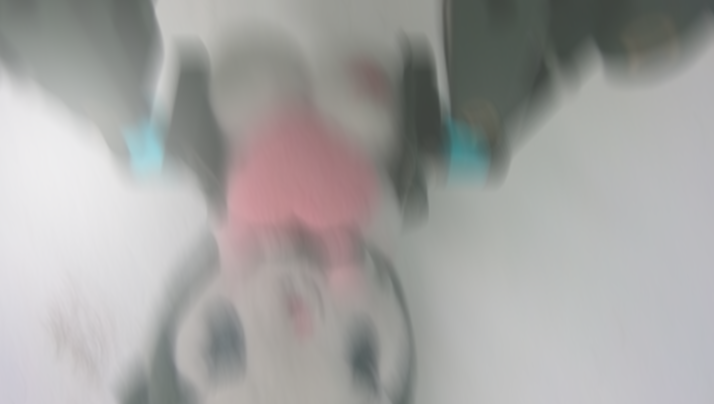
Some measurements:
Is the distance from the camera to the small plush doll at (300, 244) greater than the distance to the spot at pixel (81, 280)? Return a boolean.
false

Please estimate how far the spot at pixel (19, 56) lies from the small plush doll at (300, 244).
54 millimeters

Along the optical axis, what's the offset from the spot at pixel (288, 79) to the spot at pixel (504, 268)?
51 millimeters

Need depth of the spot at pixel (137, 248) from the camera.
120 millimeters

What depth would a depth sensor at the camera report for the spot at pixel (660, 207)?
123 millimeters

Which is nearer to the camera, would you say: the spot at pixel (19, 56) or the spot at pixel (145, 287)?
the spot at pixel (19, 56)

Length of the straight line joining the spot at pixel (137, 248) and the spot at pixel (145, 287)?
13 millimeters

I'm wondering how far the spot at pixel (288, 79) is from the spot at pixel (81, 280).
104 millimeters

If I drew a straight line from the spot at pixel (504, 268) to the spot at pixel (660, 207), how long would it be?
57 millimeters

